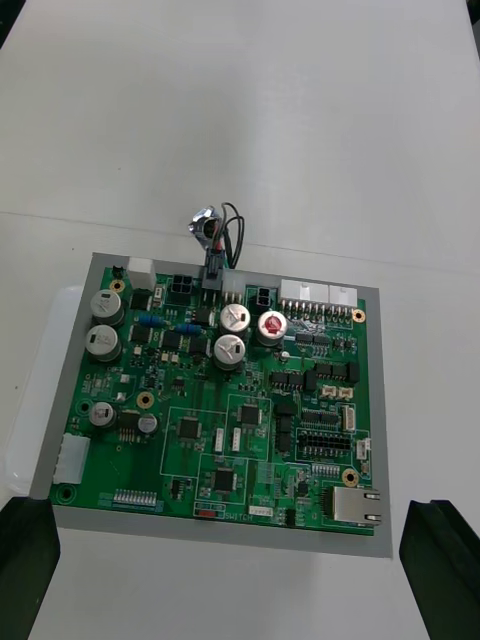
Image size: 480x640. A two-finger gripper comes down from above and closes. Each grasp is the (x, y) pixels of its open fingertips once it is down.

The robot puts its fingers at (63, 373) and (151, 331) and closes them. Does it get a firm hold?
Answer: Yes

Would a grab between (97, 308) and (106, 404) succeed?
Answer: No

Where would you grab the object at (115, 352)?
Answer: [[77, 345], [136, 348]]

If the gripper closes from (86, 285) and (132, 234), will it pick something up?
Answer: No

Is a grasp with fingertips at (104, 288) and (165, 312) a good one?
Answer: No

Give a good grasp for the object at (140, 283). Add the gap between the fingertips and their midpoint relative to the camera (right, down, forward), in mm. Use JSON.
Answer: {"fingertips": [[133, 305], [162, 261]], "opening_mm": 35, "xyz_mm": [-54, -24, 248]}

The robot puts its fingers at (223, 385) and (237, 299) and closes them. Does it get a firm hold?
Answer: Yes

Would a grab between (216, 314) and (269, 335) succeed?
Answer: No

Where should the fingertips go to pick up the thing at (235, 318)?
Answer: [[228, 297], [233, 388]]

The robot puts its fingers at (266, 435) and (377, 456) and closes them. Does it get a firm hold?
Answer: Yes

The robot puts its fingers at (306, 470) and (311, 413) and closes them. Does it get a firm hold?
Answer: Yes

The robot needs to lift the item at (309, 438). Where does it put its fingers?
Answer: [[321, 470], [323, 417]]

